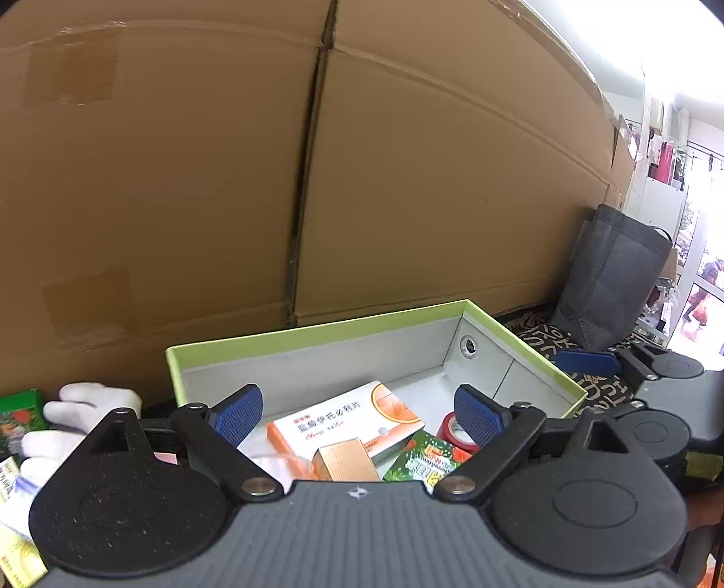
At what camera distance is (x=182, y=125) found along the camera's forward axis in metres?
0.166

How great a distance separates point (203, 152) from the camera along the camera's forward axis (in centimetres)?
18.4

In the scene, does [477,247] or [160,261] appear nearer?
[160,261]

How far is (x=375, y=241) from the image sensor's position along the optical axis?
0.296 metres

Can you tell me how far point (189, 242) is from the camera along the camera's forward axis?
0.208m

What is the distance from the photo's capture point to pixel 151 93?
0.143 meters

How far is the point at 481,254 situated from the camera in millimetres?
398

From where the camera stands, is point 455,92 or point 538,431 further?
point 455,92

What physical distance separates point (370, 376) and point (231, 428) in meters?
0.207

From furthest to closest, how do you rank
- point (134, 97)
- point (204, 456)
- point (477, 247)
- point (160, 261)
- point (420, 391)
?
point (477, 247), point (420, 391), point (160, 261), point (134, 97), point (204, 456)

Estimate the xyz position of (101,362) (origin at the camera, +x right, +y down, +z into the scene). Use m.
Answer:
(-0.195, 0.044, 0.198)

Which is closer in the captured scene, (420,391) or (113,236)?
(113,236)

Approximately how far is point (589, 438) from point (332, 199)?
23.2 cm

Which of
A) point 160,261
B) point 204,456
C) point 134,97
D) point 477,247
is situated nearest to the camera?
point 204,456

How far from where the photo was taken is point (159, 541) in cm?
3.6

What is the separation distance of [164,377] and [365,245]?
8.11 inches

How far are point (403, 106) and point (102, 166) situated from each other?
22.9cm

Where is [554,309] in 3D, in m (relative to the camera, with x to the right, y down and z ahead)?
(0.422, 0.010, 0.631)

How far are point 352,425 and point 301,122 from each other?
230mm

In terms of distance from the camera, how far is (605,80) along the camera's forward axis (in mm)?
2002

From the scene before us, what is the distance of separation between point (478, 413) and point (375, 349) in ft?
0.584

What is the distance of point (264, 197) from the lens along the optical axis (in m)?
0.226

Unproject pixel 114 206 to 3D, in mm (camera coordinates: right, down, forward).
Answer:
(-153, -62, 163)
